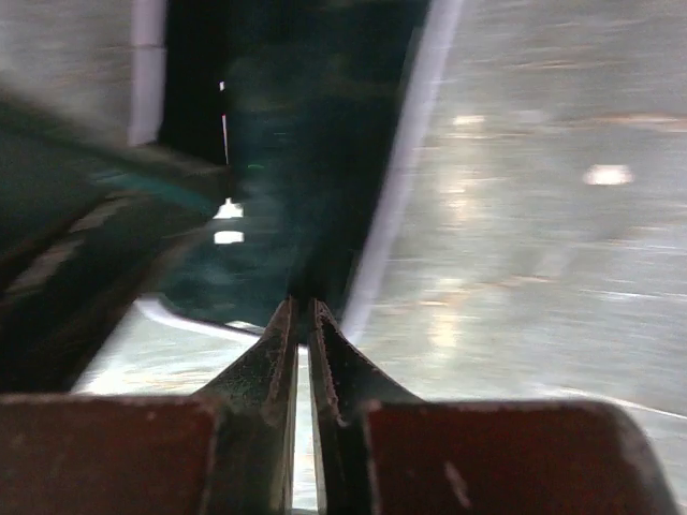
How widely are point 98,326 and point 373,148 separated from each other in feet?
0.28

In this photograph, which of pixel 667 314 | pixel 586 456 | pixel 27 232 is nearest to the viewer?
pixel 586 456

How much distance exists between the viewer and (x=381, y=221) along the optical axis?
143 millimetres

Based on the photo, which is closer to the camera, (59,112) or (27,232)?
(27,232)

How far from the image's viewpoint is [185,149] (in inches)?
5.36

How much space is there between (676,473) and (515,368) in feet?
0.24

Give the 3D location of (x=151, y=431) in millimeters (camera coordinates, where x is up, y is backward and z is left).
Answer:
(-13, -32, 14)

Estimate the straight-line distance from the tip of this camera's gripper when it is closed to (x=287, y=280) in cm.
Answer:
1.2

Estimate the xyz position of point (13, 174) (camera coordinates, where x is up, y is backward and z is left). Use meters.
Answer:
(0.015, -0.079, 0.060)

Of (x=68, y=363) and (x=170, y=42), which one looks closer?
(x=68, y=363)

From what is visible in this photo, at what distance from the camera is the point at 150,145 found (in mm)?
136

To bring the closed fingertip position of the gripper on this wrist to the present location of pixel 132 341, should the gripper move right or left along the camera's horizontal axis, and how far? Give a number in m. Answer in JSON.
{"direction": "left", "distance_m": 0.063}

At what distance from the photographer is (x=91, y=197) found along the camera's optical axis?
0.09 m

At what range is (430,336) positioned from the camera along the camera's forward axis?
156 millimetres

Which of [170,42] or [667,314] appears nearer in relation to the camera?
[170,42]

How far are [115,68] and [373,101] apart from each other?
2.96 inches

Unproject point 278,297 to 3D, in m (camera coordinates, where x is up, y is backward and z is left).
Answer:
(-0.013, -0.153, 0.022)

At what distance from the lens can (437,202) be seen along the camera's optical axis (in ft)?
0.46

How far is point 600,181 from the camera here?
0.14 metres

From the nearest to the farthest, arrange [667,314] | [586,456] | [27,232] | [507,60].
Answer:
[586,456], [27,232], [507,60], [667,314]

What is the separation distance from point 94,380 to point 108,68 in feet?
0.37

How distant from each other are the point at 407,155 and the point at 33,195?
0.10 meters

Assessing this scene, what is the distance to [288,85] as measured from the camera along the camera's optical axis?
129mm

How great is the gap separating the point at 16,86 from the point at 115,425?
0.473ft

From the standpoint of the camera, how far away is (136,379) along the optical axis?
0.17 metres

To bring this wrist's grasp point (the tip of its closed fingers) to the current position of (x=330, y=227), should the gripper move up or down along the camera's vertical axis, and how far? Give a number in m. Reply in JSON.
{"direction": "up", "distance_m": 0.027}

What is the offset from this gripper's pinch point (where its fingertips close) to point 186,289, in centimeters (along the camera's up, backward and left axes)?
(0.7, -0.4, 4.0)
